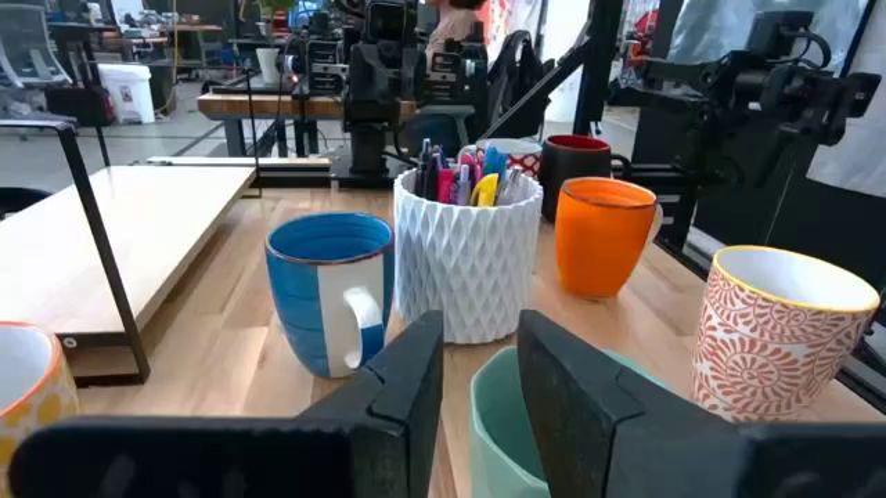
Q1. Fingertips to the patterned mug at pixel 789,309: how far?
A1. ~23.1 centimeters.

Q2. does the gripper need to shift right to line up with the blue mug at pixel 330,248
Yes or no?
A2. No.

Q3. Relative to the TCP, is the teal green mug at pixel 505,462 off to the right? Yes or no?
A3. Yes.

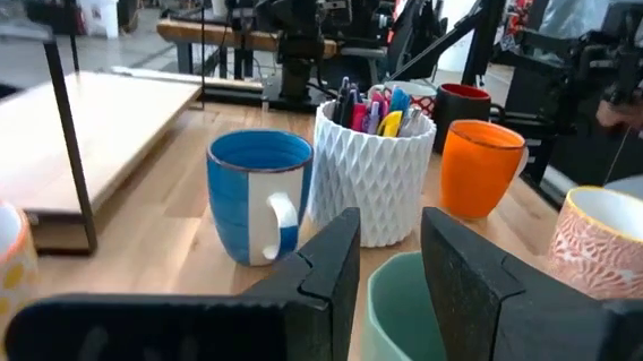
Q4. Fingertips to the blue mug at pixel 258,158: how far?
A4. ~26.1 centimeters.

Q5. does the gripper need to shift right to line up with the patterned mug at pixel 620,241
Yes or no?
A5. Yes.

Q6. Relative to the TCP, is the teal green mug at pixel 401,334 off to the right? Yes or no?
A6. Yes.

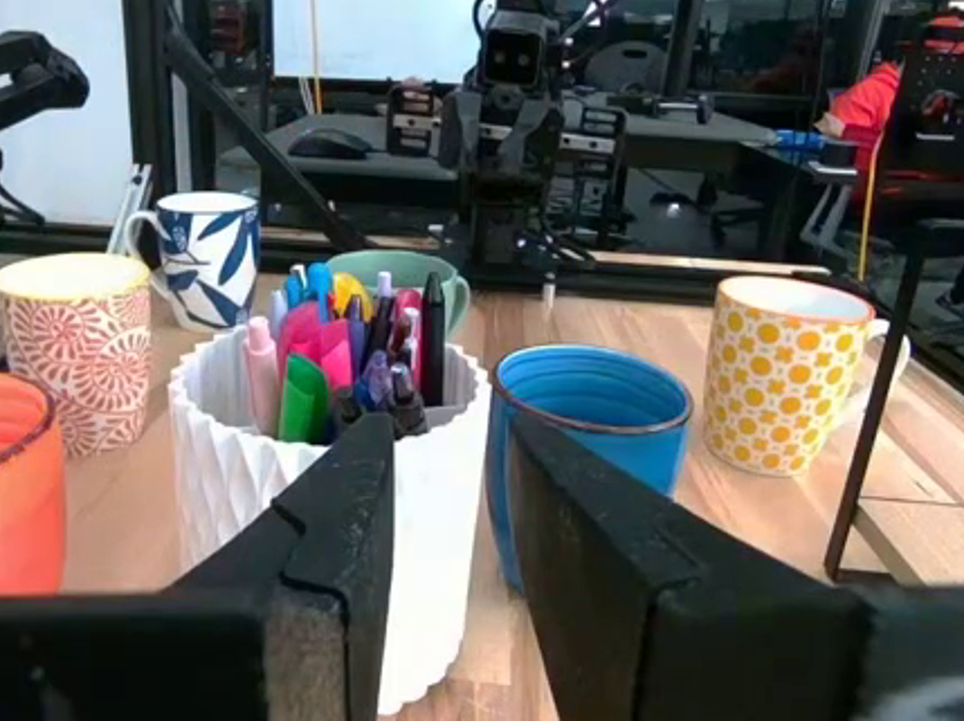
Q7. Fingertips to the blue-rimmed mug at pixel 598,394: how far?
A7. ~26.3 centimeters.

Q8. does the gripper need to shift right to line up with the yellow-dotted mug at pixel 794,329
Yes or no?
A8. Yes.

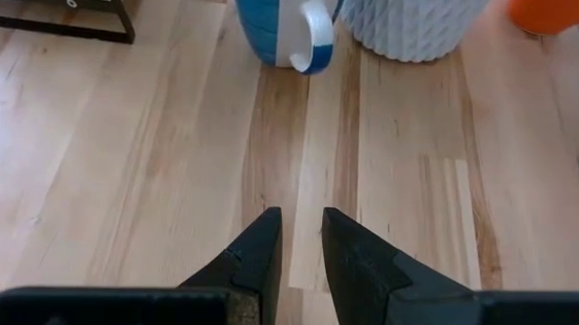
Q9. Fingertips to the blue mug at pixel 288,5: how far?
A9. ~15.9 centimeters.

